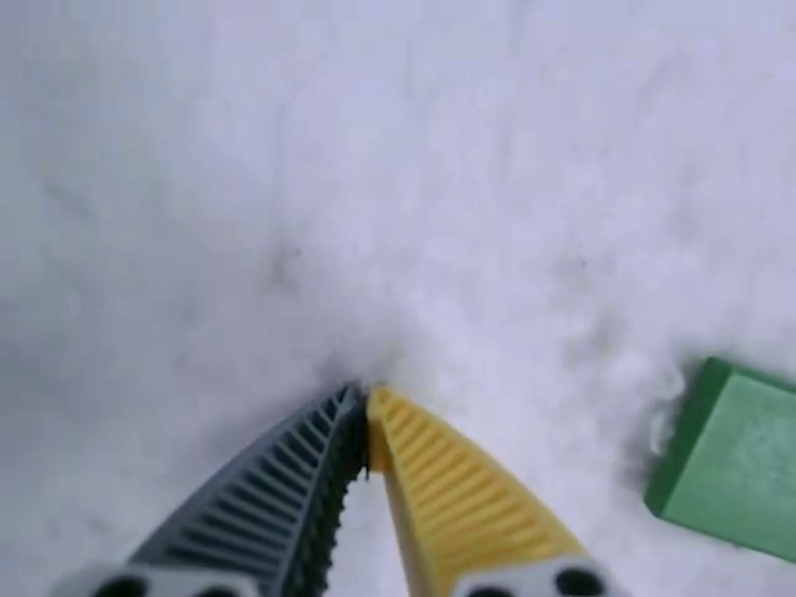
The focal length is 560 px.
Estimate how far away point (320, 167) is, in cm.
11.3
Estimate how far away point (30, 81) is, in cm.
11.1
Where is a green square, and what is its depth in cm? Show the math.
Location: (735, 462)
Edges: (716, 538), (770, 377)
Apparent size = sqrt((770 - 716)^2 + (538 - 377)^2) = 170 px
Real size ≈ 3.5 cm
Depth = focal length * real size / apparent size = 560 * 3.5 / 170 = 11.5 cm
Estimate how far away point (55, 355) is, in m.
0.123
